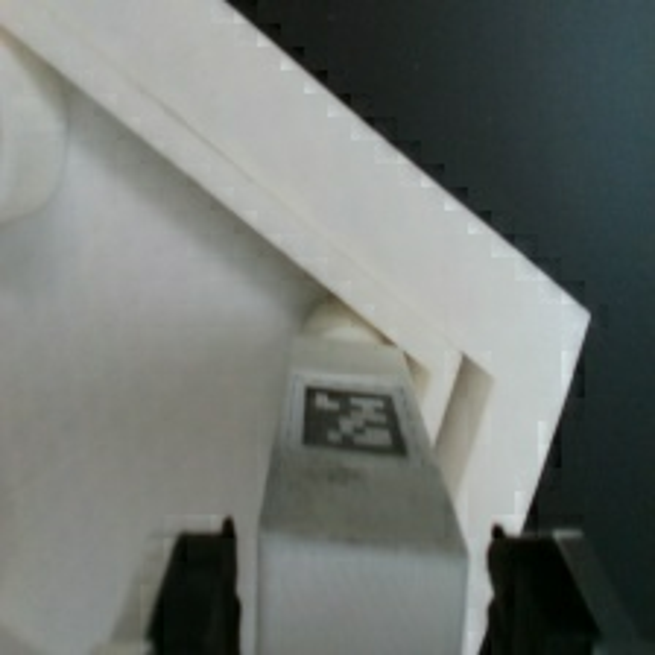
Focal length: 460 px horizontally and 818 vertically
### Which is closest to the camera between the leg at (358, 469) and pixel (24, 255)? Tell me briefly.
The leg at (358, 469).

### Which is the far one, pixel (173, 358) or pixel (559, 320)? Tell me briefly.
It's pixel (173, 358).

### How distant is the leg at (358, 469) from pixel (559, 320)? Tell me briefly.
They're about 8.0 centimetres apart.

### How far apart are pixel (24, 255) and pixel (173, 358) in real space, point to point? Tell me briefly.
~5.1 centimetres

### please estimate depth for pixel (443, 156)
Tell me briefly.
Depth: 14.8 centimetres.

